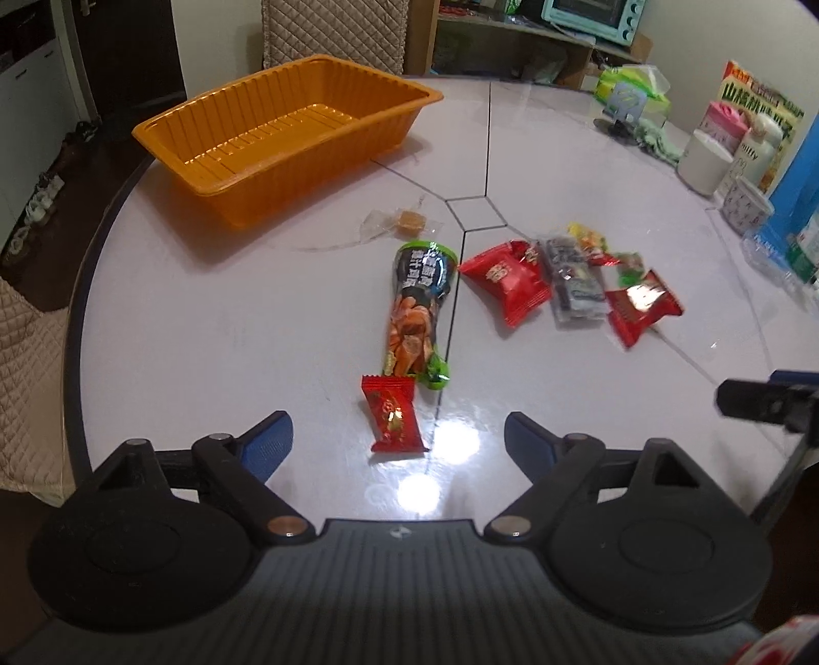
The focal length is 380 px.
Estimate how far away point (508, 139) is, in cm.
44.2
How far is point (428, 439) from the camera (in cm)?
22.0
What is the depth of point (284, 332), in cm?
25.2
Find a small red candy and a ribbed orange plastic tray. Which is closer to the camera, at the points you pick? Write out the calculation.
Small red candy: pixel (393, 414), depth ≈ 20.4 cm
Ribbed orange plastic tray: pixel (286, 137), depth ≈ 39.5 cm
Comparison: 20.4 < 39.5
Closer to the camera: small red candy
